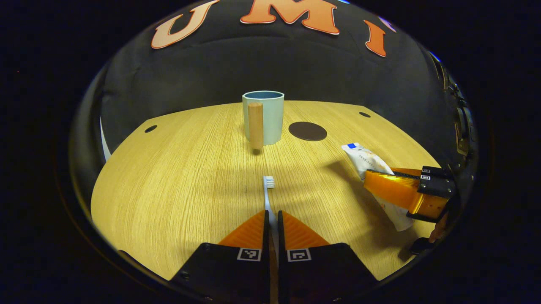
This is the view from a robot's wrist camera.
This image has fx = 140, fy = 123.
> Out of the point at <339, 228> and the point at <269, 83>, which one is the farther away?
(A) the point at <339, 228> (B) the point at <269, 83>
(B)
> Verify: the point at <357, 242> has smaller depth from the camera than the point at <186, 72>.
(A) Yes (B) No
(A)
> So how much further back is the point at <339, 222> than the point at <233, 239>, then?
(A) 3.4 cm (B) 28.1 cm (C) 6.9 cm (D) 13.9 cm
(A)
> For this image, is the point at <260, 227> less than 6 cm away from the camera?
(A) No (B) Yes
(A)
